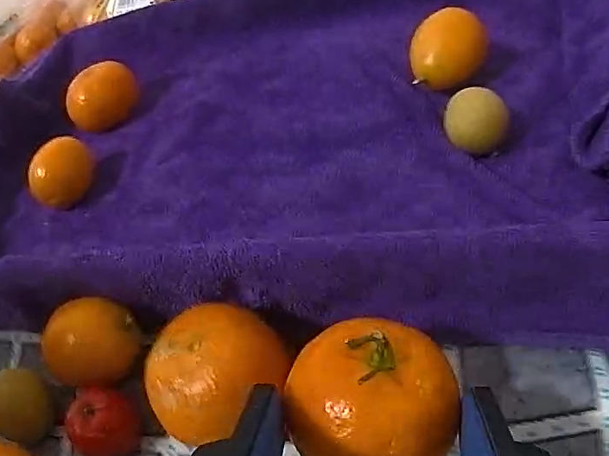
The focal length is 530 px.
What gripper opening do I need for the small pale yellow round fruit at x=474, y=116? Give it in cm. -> About 2.4 cm.
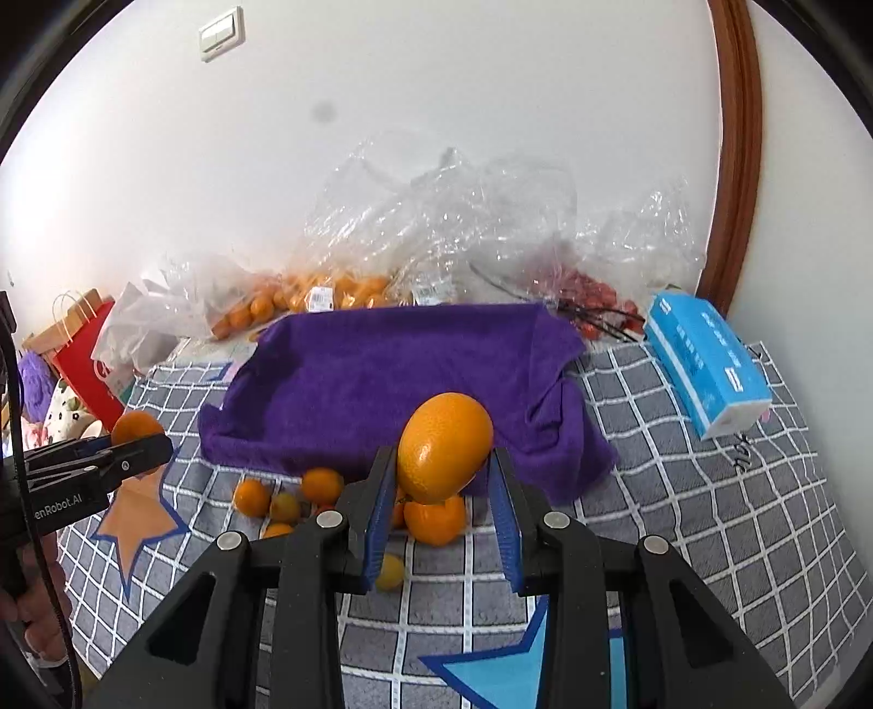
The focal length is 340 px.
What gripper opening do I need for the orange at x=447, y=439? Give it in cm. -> About 4.0 cm.
